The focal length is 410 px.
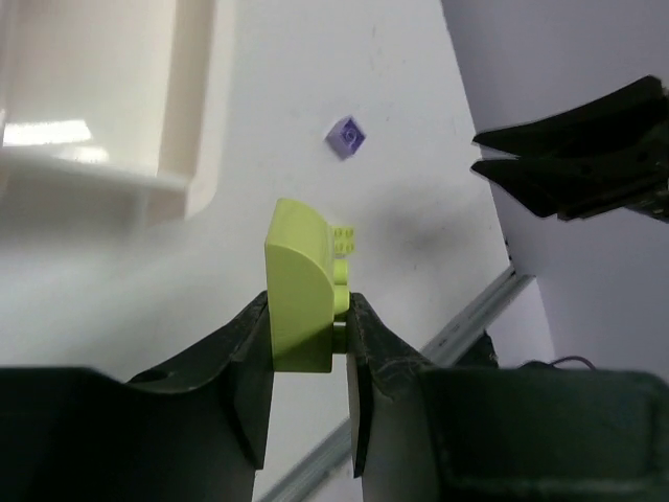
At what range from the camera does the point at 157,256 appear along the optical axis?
1.140 ft

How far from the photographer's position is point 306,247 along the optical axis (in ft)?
0.394

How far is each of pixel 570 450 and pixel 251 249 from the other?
38.5cm

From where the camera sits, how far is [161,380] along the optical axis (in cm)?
7.0

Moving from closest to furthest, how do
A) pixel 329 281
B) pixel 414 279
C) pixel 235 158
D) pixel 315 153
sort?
pixel 329 281 < pixel 235 158 < pixel 315 153 < pixel 414 279

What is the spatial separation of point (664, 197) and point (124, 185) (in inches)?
16.04

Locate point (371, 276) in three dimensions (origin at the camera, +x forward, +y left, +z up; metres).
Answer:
(0.503, -0.055, -0.027)

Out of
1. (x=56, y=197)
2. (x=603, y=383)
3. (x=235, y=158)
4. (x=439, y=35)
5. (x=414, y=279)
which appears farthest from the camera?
(x=439, y=35)

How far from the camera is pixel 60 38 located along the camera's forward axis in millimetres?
307

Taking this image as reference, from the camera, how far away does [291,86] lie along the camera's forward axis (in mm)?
437

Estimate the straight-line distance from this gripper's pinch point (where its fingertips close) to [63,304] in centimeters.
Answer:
24.7

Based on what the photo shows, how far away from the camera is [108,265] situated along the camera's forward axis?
32.4 cm

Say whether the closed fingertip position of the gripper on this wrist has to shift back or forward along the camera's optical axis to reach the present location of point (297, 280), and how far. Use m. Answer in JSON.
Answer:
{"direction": "back", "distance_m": 0.029}

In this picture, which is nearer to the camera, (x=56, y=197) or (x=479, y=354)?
(x=56, y=197)

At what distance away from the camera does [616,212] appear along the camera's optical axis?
61.5cm

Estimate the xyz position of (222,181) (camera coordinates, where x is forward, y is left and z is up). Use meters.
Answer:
(0.386, 0.098, 0.069)

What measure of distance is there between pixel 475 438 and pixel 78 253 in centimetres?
34.5

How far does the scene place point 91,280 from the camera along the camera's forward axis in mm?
317

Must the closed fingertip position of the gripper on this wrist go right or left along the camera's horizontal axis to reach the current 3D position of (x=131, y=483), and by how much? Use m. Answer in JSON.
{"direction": "left", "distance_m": 0.017}

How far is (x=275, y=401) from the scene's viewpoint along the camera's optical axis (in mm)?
415

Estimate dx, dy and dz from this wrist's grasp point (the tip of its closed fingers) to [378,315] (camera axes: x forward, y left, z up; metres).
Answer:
(0.361, -0.070, -0.058)

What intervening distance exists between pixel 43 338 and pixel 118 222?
10.1cm

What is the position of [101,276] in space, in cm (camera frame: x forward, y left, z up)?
(32.1, 17.7, -1.7)

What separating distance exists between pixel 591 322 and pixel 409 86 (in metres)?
0.523

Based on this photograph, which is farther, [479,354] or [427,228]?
[479,354]

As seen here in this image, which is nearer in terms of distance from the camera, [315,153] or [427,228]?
[315,153]

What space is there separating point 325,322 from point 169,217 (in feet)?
0.883
